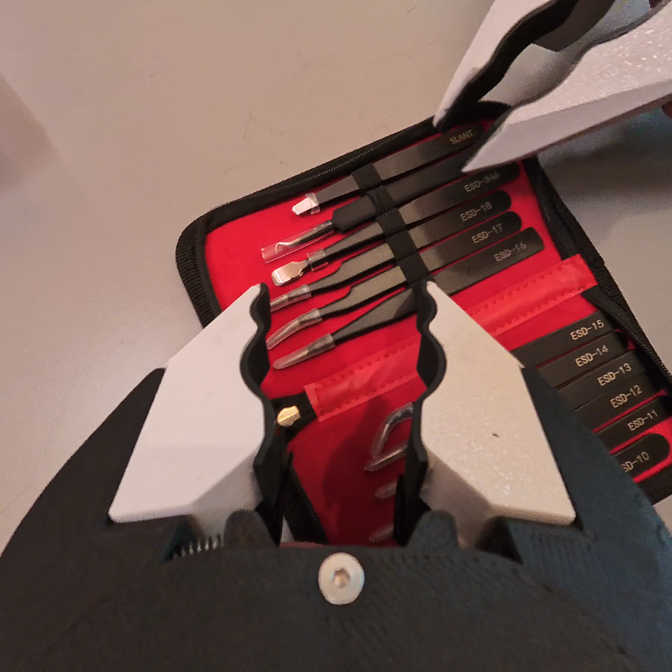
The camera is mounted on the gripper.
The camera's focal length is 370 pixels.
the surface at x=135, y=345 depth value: 6 inches
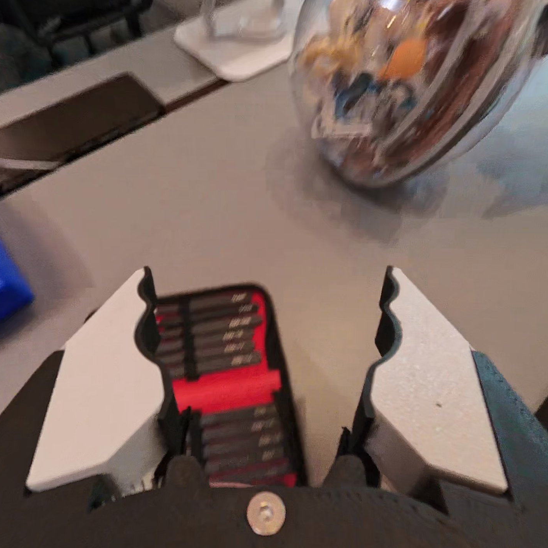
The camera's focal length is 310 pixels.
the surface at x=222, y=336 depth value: 10 inches
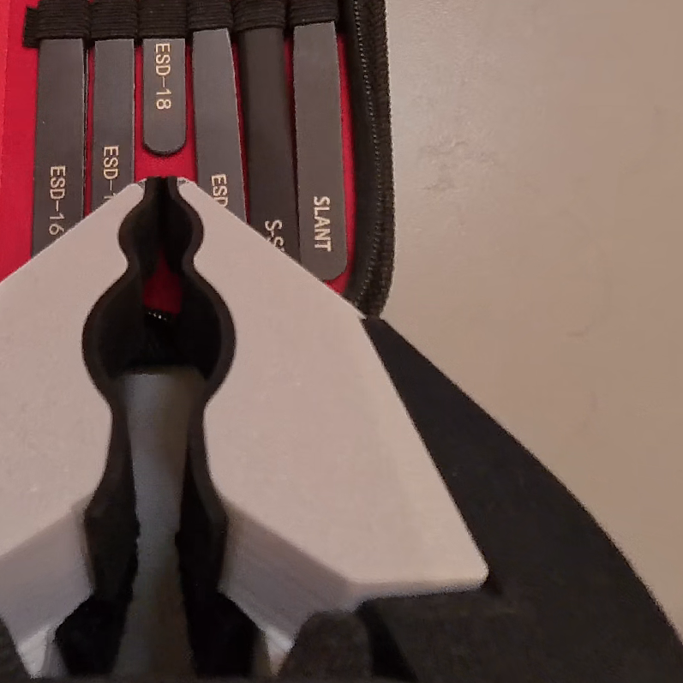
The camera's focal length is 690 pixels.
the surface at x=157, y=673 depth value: 5 inches
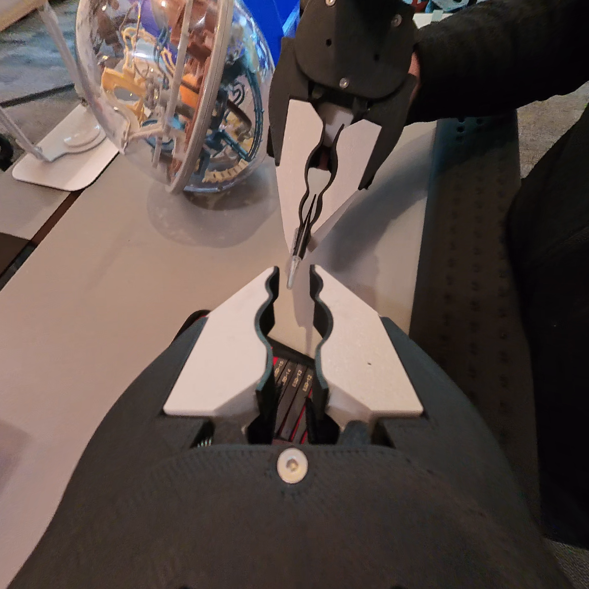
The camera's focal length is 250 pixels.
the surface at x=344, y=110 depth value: 7 inches
